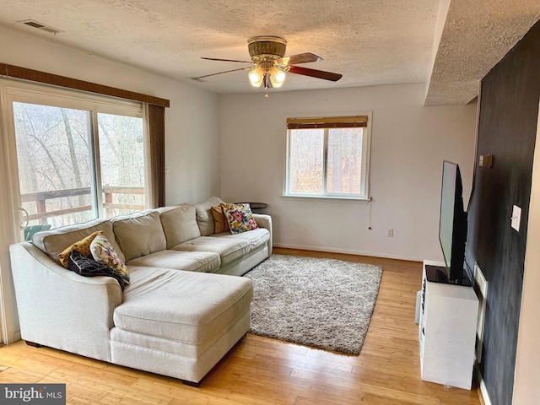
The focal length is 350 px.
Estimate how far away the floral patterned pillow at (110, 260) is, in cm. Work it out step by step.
Endpoints: (93, 239), (129, 283)
Physical span ≈ 41.8 cm
Span in pixels = √((129 - 93)² + (283 - 239)²) = 57 px
Distance = focal length × physical span / span in pixels = 350 × 41.8 / 57 = 256.7 cm
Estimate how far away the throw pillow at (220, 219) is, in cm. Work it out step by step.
Endpoints: (216, 205), (222, 233)
Physical span ≈ 36.9 cm
Span in pixels = √((222 - 216)² + (233 - 205)²) = 29 px
Distance = focal length × physical span / span in pixels = 350 × 36.9 / 29 = 445.3 cm
